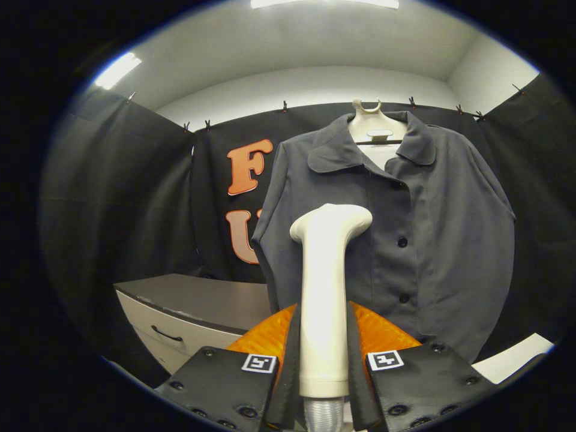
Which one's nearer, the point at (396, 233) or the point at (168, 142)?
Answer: The point at (396, 233).
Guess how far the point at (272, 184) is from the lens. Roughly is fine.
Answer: The point at (272, 184) sits about 337 millimeters away.
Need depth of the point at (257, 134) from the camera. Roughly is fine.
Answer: The depth is 1126 millimeters.
